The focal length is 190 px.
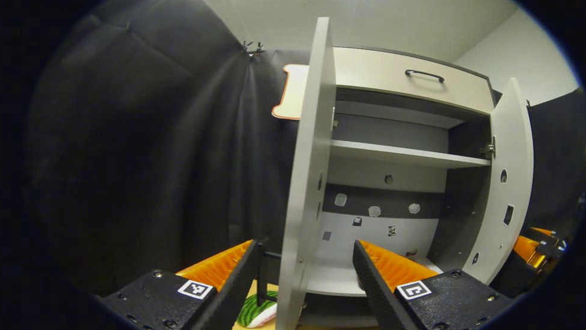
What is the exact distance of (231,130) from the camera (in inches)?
31.56

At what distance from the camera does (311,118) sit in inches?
6.60

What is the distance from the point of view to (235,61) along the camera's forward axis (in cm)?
72.1

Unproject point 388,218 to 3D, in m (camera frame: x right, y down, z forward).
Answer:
(0.354, 0.232, 0.628)

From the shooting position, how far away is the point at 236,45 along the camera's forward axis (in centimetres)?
68.4

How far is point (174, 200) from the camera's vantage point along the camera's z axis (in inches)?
20.14

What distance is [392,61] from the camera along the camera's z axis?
1.249 feet

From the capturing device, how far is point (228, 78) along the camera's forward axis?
0.705m

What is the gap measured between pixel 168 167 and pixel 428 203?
2.994ft

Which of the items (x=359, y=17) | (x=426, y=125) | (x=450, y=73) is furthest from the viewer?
(x=359, y=17)

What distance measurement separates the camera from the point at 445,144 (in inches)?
22.43

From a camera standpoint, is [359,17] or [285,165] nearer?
[285,165]

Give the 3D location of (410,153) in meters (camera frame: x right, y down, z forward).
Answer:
(0.253, -0.026, 0.358)

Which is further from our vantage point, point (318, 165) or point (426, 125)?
point (426, 125)

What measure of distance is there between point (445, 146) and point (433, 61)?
0.394 meters

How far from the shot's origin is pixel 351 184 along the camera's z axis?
665 millimetres

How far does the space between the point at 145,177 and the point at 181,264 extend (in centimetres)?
37.7

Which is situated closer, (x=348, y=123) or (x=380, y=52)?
(x=380, y=52)

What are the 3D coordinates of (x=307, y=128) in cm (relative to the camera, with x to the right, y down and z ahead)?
(1.3, -3.7, 16.7)

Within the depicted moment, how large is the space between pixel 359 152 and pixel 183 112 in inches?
21.11

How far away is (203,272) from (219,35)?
822 millimetres

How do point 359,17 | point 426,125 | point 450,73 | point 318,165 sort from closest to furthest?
1. point 318,165
2. point 450,73
3. point 426,125
4. point 359,17

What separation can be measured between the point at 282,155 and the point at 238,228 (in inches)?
17.02
